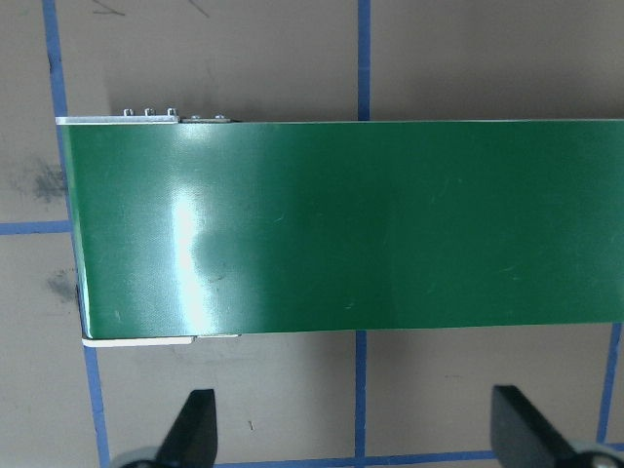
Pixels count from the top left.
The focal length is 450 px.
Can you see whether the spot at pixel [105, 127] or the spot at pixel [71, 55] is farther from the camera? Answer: the spot at pixel [71, 55]
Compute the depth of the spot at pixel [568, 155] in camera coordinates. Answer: Its depth is about 31.9 centimeters.
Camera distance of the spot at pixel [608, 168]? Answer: Somewhere near 32.3 centimeters.
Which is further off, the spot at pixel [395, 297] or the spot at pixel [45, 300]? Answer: The more distant is the spot at pixel [45, 300].
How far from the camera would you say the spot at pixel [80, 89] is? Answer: Roughly 35.6 centimeters from the viewpoint.
